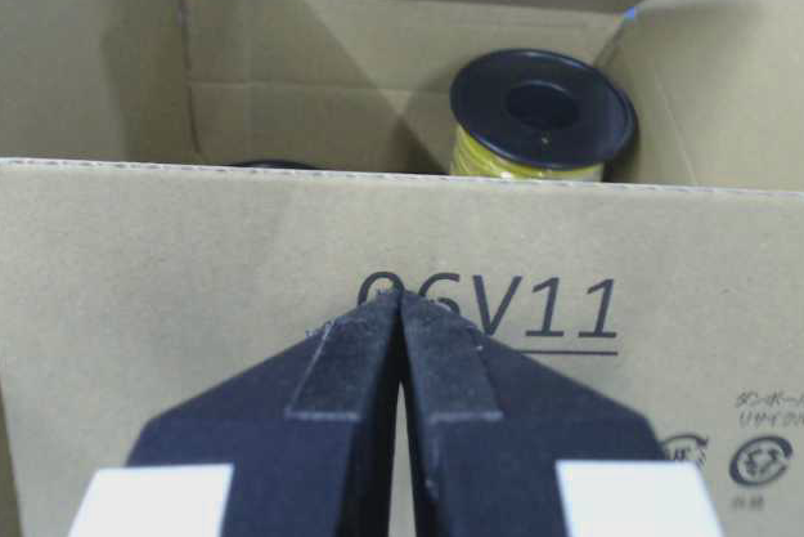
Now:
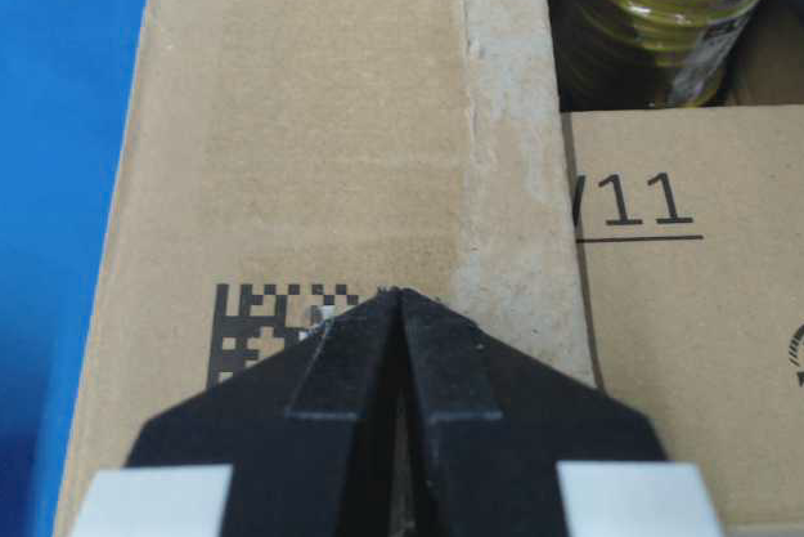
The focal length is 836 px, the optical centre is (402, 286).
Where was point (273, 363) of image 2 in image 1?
on the gripper
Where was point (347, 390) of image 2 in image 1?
on the gripper
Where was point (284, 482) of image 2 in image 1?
on the gripper
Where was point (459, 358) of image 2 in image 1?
on the gripper
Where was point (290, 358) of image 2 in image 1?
on the gripper
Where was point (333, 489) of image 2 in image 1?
on the gripper
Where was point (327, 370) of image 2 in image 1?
on the gripper
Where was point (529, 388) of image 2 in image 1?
on the gripper
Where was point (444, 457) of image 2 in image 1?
on the gripper
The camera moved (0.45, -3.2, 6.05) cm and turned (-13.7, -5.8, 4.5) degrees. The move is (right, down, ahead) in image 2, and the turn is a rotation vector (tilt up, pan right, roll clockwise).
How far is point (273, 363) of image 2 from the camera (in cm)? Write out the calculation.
Match in image 1: it moves with the camera, so can't triangulate
Depth ~ 11.6 cm
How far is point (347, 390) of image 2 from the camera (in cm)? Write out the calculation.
Match in image 1: it moves with the camera, so can't triangulate
Depth ~ 10.3 cm
